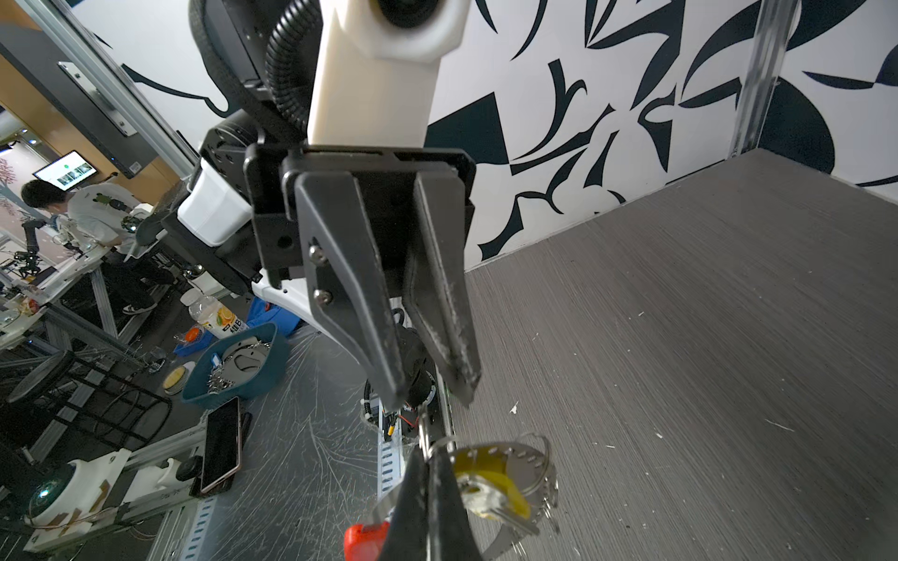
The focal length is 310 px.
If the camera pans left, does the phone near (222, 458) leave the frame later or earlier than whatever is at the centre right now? Later
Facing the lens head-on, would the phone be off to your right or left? Right
